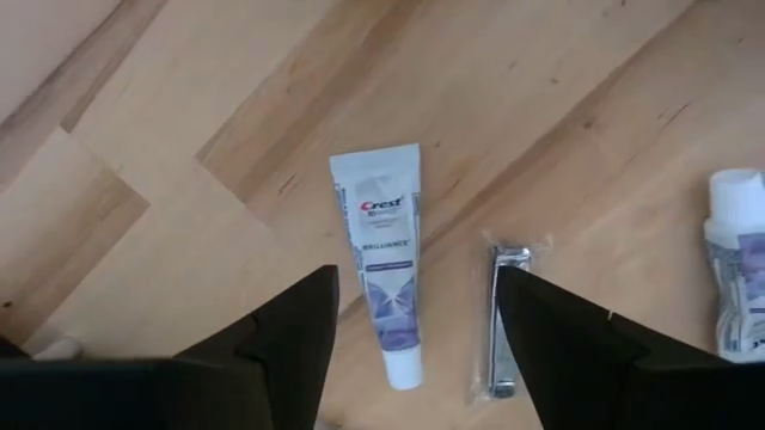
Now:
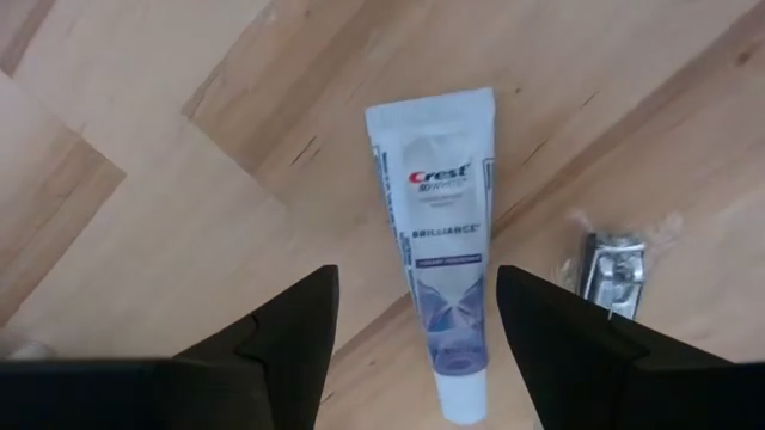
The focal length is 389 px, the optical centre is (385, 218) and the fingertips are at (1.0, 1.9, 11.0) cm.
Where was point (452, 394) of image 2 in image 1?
[395, 366]
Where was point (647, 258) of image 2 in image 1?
[533, 263]
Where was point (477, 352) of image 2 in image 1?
[411, 332]
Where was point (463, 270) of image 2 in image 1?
[399, 273]
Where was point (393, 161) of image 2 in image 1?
[350, 195]
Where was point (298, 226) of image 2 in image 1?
[278, 242]
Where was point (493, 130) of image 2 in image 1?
[419, 173]
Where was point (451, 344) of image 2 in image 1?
[392, 327]
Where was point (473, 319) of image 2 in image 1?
[407, 308]
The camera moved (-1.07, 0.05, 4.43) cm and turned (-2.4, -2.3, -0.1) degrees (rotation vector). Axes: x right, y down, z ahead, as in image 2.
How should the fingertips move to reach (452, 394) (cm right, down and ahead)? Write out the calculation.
Match in image 1: (395, 366)
Lens distortion: small
Without the rotation = (395, 366) rotated by (2.4, 2.3, 0.1) degrees = (410, 348)
Disparity in y = 348 - 394 = -46 px
Pixels from centre = 348 - 218 = 130 px
Depth = (focal length * move down - pixels from centre * move ahead) / disparity = (389 * 0.05 - 130 * 4.43) / (-46) = (19.45 - 575.9) / (-46) = -556.45 / (-46) = 12.1 cm
Right of the camera = (x - centre x) * depth / focal length = (452 - 385) * 12.1 / 389 = 2.1 cm
Down from the camera = (y - centre y) * depth / focal length = (394 - 218) * 12.1 / 389 = 5.5 cm
Offset = (right, down, depth) - fingertips = (2.1, 5.5, 12.1) - (1.0, 1.9, 11.0) = (1.1, 3.6, 1.1) cm
Would the fingertips close on that exact spot? no
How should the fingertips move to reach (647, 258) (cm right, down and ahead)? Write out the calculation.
Match in image 1: (533, 263)
Lens distortion: small
Without the rotation = (533, 263) rotated by (2.4, 2.3, 0.1) degrees = (550, 247)
Disparity in x = 550 - 647 = -97 px
Pixels from centre = 550 - 385 = 165 px
Depth = (focal length * move right - pixels from centre * move ahead) / disparity = (389 * (-1.07) - 165 * 4.43) / (-97) = (-416.23 - 730.95) / (-97) = -1147.18 / (-97) = 11.8 cm
Right of the camera = (x - centre x) * depth / focal length = (647 - 385) * 11.8 / 389 = 7.9 cm
Down from the camera = (y - centre y) * depth / focal length = (258 - 218) * 11.8 / 389 = 1.2 cm
Offset = (right, down, depth) - fingertips = (7.9, 1.2, 11.8) - (1.0, 1.9, 11.0) = (6.9, -0.7, 0.8) cm
Would the fingertips close on that exact spot? no
